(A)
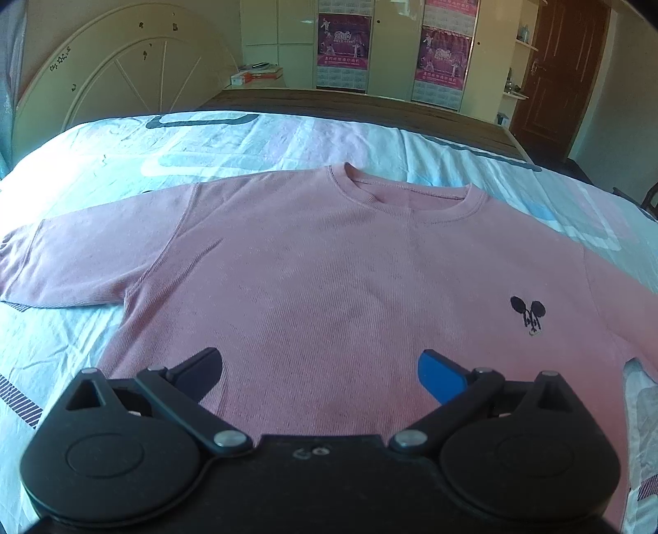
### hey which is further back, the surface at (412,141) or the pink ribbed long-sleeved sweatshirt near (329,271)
surface at (412,141)

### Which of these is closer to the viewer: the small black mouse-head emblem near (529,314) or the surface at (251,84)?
small black mouse-head emblem near (529,314)

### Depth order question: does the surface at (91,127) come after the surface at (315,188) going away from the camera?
yes

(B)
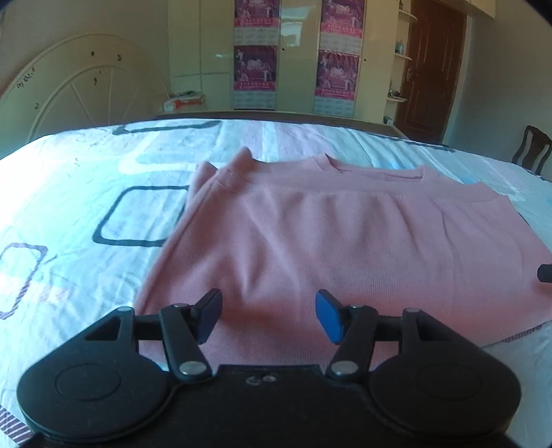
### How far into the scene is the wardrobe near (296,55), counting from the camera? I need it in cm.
188.3

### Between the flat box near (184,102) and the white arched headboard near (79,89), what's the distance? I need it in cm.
123.3

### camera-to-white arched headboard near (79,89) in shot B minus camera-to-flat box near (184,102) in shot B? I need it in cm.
-113.0

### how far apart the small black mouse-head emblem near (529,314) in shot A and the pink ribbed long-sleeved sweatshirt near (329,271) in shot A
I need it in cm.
20.1

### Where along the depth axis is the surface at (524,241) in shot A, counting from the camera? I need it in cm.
31.1

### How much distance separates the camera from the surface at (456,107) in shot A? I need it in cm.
199.3

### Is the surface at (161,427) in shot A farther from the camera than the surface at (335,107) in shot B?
no

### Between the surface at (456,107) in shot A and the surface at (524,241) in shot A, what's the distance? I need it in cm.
229.4

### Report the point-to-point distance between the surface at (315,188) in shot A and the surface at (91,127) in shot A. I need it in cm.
65.0

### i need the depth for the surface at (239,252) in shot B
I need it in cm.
22.2

